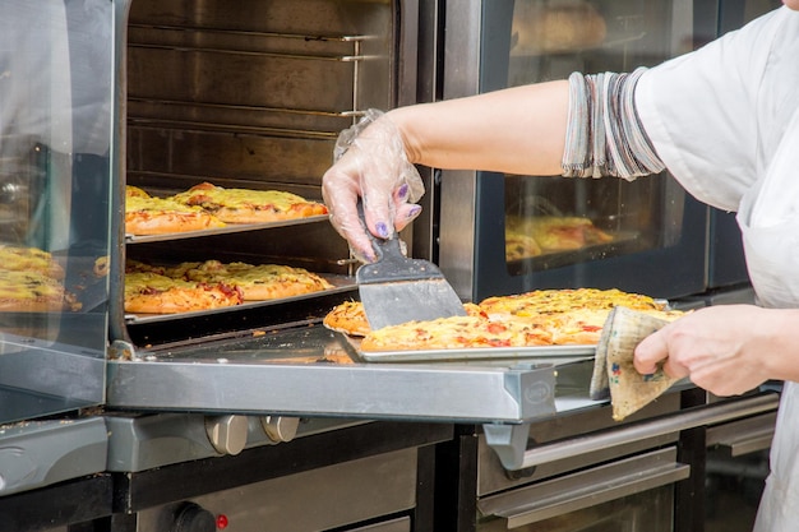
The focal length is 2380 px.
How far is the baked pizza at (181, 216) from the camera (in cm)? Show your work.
Opposite edges: (124, 225), (225, 225)
True size ≈ 10.7 cm
Size in pixels = 225 − 124 = 101 px
Depth = focal length × true size / size in pixels = 2380 × 10.7 / 101 = 252.1 cm
